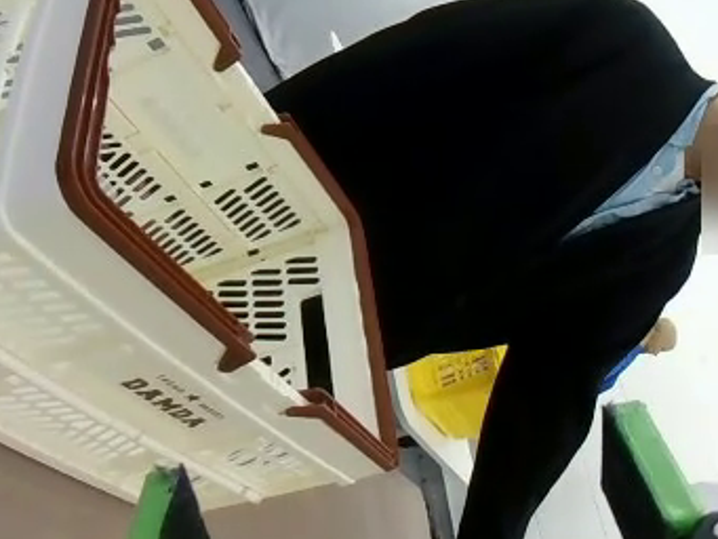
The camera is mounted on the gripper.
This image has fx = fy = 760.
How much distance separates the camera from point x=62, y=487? about 49.5 cm
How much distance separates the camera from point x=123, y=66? about 51.9 cm
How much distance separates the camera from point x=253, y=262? about 71.8 cm
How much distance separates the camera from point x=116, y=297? about 33.4 cm
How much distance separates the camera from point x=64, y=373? about 38.6 cm
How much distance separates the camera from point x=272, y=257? about 71.1 cm
